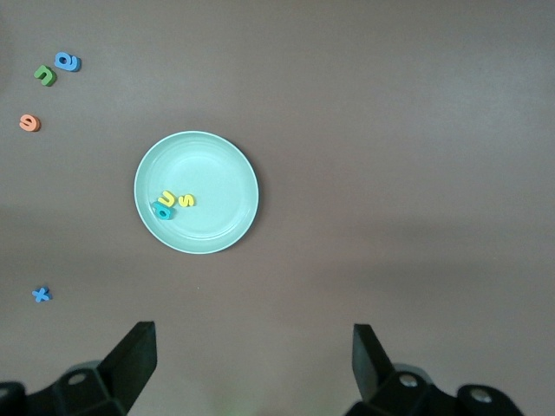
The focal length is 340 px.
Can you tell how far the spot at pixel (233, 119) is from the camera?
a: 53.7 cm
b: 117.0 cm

a: 53.7 cm

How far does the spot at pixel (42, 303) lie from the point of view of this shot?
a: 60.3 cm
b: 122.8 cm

a: 60.3 cm

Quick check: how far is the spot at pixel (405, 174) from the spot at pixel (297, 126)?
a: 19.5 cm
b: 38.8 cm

a: 19.5 cm

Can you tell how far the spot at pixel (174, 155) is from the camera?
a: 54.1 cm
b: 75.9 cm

a: 54.1 cm

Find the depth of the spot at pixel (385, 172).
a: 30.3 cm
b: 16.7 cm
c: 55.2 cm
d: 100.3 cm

c: 55.2 cm

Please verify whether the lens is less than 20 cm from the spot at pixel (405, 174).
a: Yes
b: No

b: No

